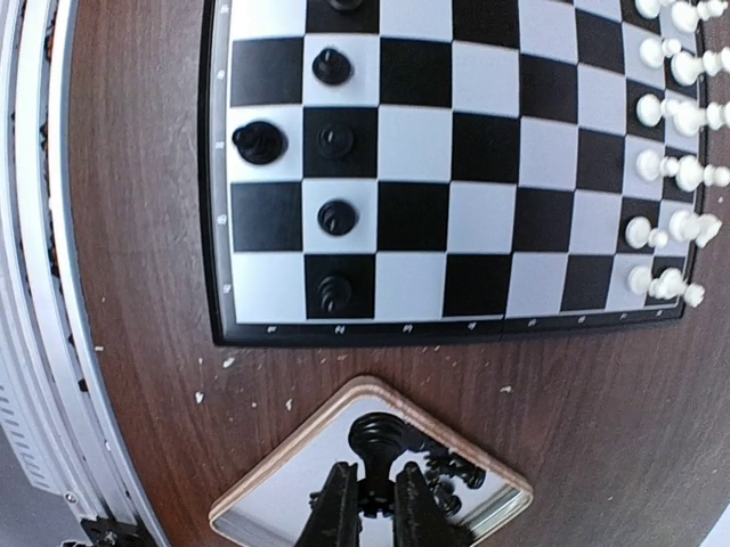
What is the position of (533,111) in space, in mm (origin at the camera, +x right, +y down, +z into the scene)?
(74, -72, 155)

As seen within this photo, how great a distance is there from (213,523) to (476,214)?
0.843 ft

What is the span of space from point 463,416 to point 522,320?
7.3 cm

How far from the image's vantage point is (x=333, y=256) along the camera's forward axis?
16.7 centimetres

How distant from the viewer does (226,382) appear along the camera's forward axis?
0.198 metres

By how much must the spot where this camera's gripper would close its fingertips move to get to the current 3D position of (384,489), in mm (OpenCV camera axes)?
(2, 0, -6)

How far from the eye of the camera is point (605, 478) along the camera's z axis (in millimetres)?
249

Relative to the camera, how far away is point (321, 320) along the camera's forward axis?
17.5 centimetres

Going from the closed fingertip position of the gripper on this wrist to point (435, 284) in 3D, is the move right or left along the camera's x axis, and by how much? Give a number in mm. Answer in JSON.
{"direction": "right", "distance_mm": 28}

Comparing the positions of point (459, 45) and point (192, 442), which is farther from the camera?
point (192, 442)

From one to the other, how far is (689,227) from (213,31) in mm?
258

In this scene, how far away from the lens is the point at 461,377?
208 millimetres

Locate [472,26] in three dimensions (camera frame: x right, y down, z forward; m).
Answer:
(0.045, -0.107, 0.143)

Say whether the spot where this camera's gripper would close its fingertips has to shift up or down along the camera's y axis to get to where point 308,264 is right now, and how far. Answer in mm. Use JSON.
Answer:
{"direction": "up", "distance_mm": 57}

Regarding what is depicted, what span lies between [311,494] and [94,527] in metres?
0.220

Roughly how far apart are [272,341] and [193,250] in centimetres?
6.0

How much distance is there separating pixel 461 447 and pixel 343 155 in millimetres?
171

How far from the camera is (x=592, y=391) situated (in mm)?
221

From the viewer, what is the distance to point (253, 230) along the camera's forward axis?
16.1 cm

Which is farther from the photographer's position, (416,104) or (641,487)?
(641,487)

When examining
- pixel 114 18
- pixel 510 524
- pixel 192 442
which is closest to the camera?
pixel 114 18

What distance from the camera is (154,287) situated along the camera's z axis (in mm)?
181

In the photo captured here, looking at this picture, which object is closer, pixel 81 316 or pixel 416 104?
pixel 416 104

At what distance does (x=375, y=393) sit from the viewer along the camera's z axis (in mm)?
189

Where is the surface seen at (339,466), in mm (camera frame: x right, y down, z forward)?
(-8, 48, 87)

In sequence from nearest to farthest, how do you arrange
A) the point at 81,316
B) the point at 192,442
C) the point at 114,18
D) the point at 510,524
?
the point at 114,18 < the point at 81,316 < the point at 192,442 < the point at 510,524

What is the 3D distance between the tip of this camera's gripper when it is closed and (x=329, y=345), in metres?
0.092
